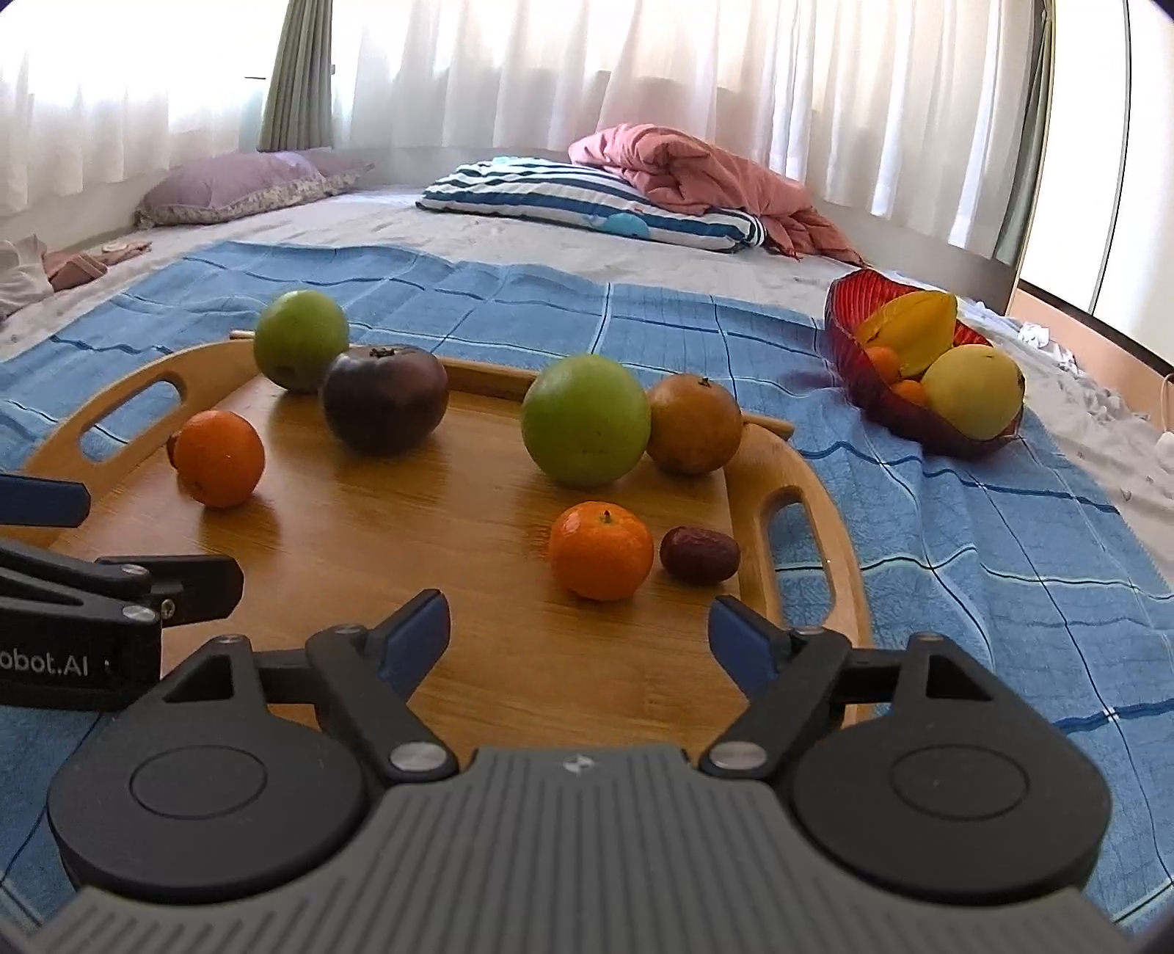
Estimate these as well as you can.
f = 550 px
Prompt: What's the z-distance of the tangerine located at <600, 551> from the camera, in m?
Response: 0.185 meters.

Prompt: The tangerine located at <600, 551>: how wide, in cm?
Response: 3.8 centimeters.

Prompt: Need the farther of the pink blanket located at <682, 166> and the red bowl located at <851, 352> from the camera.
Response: The pink blanket.

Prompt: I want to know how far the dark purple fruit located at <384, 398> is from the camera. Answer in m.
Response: 0.233 meters.

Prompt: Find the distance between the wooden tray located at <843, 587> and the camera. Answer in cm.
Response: 17.4 centimeters.

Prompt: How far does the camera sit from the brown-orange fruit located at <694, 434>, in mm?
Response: 254 millimeters.

